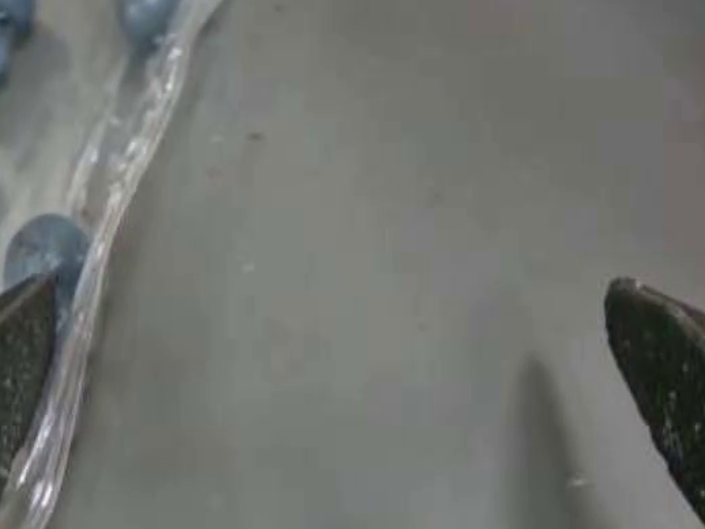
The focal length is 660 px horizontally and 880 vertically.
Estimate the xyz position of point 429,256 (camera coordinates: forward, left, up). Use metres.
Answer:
(0.154, -0.017, 0.001)

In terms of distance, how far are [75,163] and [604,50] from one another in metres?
0.145

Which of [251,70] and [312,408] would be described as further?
[251,70]

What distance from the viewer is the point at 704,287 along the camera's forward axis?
14.9cm

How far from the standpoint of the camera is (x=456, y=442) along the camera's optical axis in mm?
132

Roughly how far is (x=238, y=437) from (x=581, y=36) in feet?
0.410

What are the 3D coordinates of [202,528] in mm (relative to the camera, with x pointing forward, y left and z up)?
(125, 30, -39)

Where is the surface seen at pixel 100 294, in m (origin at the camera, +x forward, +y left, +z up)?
(0.152, 0.061, -0.006)

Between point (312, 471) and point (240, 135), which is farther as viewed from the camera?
point (240, 135)

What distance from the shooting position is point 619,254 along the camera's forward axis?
0.153m

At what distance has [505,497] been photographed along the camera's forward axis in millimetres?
127

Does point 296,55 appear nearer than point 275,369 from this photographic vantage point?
No

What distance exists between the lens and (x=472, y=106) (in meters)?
0.177

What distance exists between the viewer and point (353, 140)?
0.566ft

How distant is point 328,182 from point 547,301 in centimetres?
5.5

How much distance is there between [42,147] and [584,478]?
149 millimetres

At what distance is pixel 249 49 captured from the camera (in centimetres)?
19.1

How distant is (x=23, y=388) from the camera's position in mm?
98

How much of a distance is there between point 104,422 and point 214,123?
7.0 centimetres

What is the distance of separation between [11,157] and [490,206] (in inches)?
5.10

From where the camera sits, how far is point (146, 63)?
191mm
